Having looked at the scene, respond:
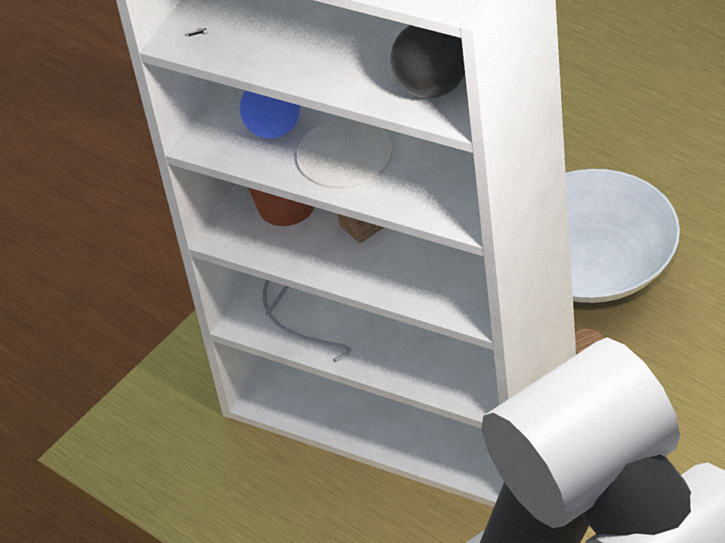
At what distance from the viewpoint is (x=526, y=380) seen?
2.128 meters

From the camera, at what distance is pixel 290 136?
2.059 meters

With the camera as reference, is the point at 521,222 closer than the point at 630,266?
Yes

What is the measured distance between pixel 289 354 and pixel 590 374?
2.055 feet

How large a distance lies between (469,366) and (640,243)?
35.5 cm

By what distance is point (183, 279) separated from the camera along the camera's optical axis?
12.315ft

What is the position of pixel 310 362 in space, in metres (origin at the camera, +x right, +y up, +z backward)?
(-0.053, -0.092, -2.217)

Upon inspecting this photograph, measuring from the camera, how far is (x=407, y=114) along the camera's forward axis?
1.873 m

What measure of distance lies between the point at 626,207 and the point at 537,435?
2.927ft

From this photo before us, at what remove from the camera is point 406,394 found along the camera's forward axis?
7.139 ft

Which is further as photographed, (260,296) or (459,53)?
(260,296)

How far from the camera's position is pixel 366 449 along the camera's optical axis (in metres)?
2.301

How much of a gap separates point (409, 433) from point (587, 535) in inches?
8.82

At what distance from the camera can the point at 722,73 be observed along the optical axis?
263.0 centimetres

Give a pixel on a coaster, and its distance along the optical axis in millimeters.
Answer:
[343, 153], 2031 millimeters

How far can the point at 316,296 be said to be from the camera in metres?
2.274

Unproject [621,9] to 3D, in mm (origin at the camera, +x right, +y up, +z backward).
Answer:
(322, 327, -2725)

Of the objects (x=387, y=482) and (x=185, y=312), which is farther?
(x=185, y=312)
